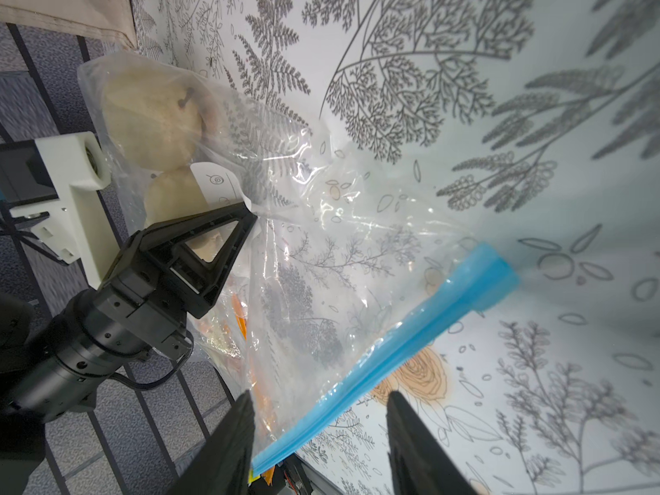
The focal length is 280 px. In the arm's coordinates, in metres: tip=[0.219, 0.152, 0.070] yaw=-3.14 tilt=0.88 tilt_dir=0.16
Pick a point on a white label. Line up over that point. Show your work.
White label: at (217, 181)
Where the gripper would land: (422, 316)
Gap right in the image ~ -0.167 m
Gap up in the image ~ 0.018 m
Image right, in the arm's axes = (cos(yaw), sin(yaw)) = (cos(-3.14), sin(-3.14)) = (-1.000, -0.002)
Image up, in the arm's axes = (-sin(yaw), cos(yaw)) = (0.002, -1.000)
Move = gap right * image right + gap up * image up = -0.167 * (-1.000, -0.002) + 0.018 * (0.002, -1.000) = (0.167, -0.018) m
Goal = tip + move = (0.219, 0.152) + (0.167, -0.018) = (0.386, 0.134) m
Length of the move = sqrt(0.167**2 + (-0.018)**2) = 0.168 m
Lined up already (within 0.02 m)? 0.168 >= 0.02, so no
